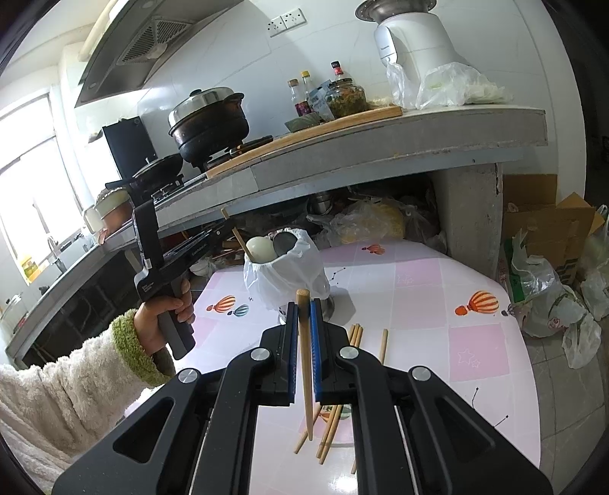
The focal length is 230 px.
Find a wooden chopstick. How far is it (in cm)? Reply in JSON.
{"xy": [385, 332], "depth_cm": 35.5}
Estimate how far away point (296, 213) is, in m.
1.01
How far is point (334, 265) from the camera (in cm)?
56.6
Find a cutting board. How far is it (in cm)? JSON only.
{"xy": [388, 112], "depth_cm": 32.8}
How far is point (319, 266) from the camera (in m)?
0.39
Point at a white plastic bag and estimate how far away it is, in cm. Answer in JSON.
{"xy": [273, 282], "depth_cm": 35.8}
